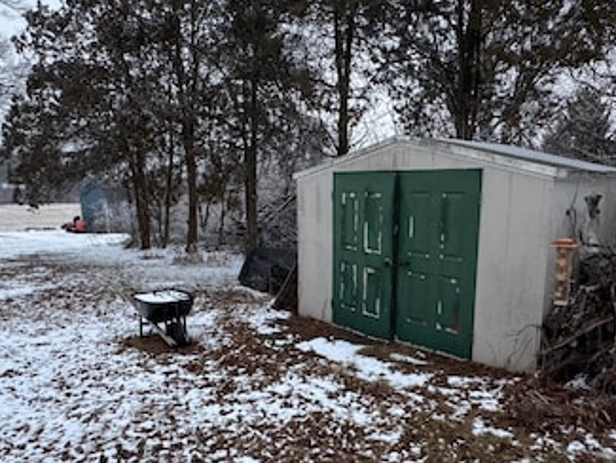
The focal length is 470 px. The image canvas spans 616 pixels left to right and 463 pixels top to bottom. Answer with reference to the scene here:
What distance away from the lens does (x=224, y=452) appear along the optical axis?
11.8ft

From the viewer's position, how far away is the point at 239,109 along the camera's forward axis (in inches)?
501

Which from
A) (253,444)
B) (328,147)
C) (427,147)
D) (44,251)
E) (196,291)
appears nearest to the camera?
(253,444)

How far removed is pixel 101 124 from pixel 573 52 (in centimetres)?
1250

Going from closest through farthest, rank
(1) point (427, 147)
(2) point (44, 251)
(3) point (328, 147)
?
(1) point (427, 147), (3) point (328, 147), (2) point (44, 251)

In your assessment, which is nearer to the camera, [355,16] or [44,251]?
[355,16]

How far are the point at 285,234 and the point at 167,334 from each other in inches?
267

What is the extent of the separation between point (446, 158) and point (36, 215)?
38777mm

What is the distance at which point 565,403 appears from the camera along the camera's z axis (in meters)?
4.17

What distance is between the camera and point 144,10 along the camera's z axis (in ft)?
42.0

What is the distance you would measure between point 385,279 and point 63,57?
496 inches

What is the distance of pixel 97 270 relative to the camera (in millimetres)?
12417

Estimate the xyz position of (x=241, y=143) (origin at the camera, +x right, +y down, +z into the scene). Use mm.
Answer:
(-1819, -2340, 13203)

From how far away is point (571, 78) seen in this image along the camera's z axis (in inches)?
364

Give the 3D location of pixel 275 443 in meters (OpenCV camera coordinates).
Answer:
(-0.26, 1.73, 3.74)

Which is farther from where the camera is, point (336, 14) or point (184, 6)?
point (184, 6)

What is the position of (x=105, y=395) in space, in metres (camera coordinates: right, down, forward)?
(-2.03, 1.65, 4.62)

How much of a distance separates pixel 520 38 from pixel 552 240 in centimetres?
309

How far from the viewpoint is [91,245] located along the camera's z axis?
1880 cm

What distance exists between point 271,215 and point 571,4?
348 inches

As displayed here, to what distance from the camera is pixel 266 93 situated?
12.3 m

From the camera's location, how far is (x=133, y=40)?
42.8 ft
